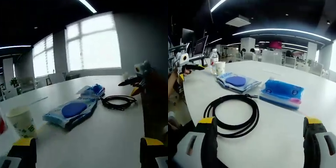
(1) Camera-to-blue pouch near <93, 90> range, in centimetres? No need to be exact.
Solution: 45 centimetres
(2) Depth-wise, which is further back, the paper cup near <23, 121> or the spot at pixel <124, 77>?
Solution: The spot at pixel <124, 77>
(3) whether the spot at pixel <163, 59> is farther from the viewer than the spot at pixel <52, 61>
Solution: No
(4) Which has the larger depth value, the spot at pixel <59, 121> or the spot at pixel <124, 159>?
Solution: The spot at pixel <59, 121>
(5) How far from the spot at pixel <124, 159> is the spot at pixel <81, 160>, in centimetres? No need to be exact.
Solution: 8 centimetres
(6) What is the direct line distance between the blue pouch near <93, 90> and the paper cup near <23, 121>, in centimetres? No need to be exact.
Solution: 34 centimetres
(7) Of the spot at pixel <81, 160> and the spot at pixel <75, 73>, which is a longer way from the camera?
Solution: The spot at pixel <75, 73>
